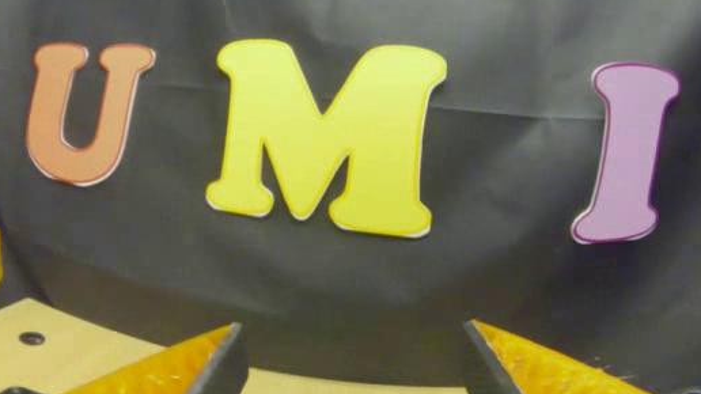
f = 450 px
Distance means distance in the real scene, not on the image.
Input: Any idea how far the spot at pixel (313, 91) is from the spot at pixel (364, 99)? Tell me briefly.
Output: Straight line: 8.1cm.
Input: Any idea how far the spot at pixel (515, 103) is from the spot at pixel (324, 167)? Tell me briefly.
Output: Straight line: 30.3cm.
Input: Any idea how far the spot at pixel (224, 121) is from the spot at pixel (117, 287)? Tell me briefly.
Output: Straight line: 40.8cm.
Input: What is the distance between the camera and the spot at pixel (319, 141)? Answer in a sentence.
Output: It's 63.5cm away.
Input: If I'm looking through this camera, how far away is the spot at pixel (313, 91)? Tell me briefly.
Output: Around 63.5cm.
